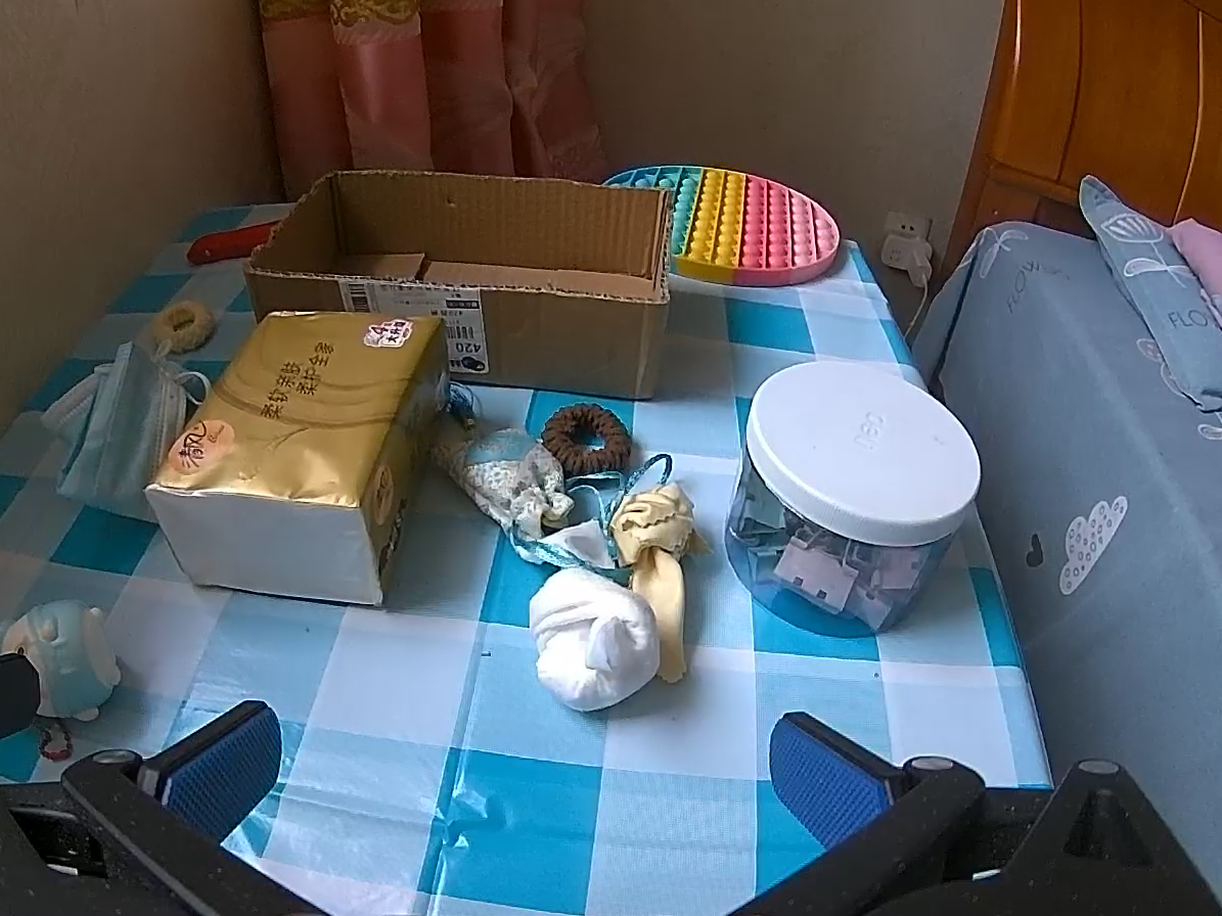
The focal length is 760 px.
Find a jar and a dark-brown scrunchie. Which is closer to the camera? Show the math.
Jar: at (858, 485), depth ≈ 26.1 cm
Dark-brown scrunchie: at (568, 433), depth ≈ 36.6 cm
Comparison: 26.1 < 36.6
Answer: jar
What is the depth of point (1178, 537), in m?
0.50
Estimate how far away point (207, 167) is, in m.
0.59
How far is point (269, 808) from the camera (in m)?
0.25
